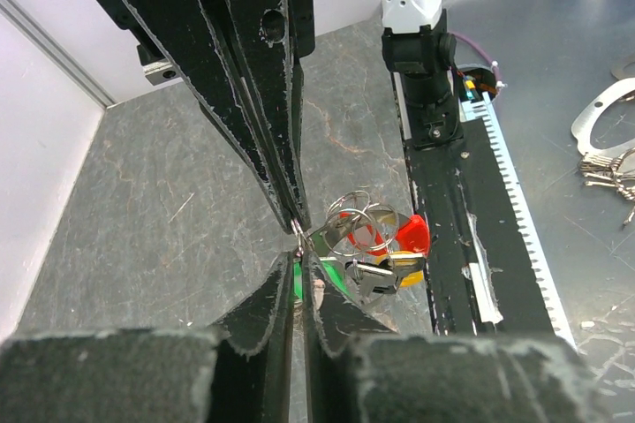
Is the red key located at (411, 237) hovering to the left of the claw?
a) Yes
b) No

b)

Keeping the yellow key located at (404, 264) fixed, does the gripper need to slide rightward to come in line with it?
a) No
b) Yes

b)

